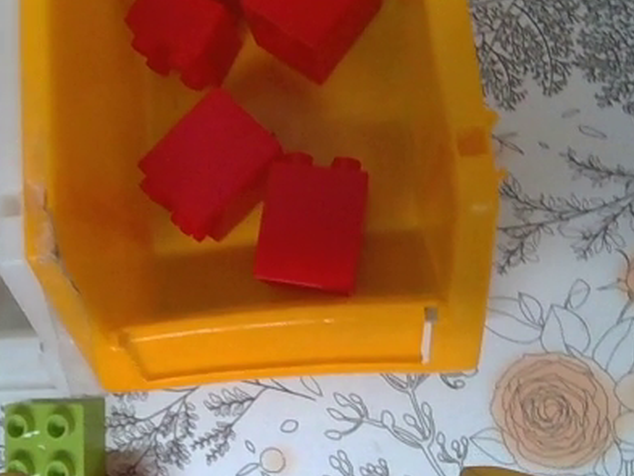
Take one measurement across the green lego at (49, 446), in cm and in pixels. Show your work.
True size ≈ 3.7 cm
Opposite edges: (4, 446), (105, 446)
Size in pixels = 105 - 4 = 101 px
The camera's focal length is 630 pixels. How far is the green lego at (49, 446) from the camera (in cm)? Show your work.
Distance from the camera = focal length × true size / size in pixels = 630 × 3.7 / 101 = 23.1 cm
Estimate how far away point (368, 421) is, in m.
0.222
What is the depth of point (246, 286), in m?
0.233
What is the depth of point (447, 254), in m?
0.167
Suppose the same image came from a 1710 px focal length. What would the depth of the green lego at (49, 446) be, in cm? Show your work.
Distance from the camera = focal length × true size / size in pixels = 1710 × 3.7 / 101 = 62.6 cm
